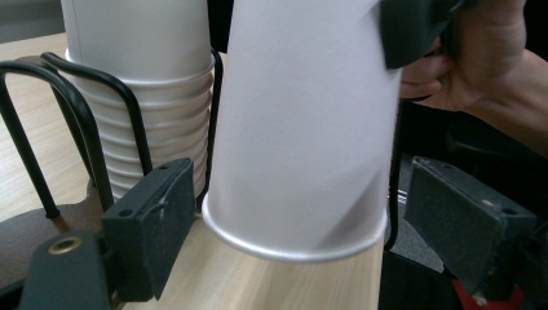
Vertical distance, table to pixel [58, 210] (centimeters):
1.5
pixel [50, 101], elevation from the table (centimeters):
0.0
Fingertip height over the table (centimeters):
12.9
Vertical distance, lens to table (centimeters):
20.2
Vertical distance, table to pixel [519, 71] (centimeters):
16.3
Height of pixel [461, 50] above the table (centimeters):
16.9
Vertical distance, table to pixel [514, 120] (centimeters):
12.7
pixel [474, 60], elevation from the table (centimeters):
16.5
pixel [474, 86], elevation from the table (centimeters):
14.7
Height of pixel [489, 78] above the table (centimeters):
15.6
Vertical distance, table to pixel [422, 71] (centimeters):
15.3
